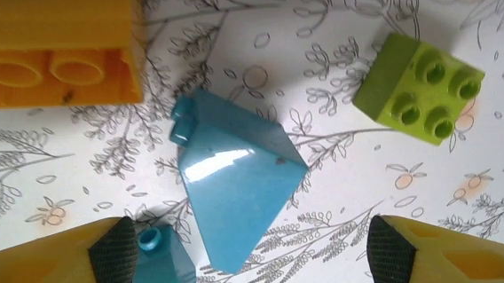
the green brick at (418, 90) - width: 3.6 cm
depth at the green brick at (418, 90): 12.0 cm
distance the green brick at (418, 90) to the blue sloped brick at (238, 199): 7.3 cm
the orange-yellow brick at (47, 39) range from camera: 7.8 cm
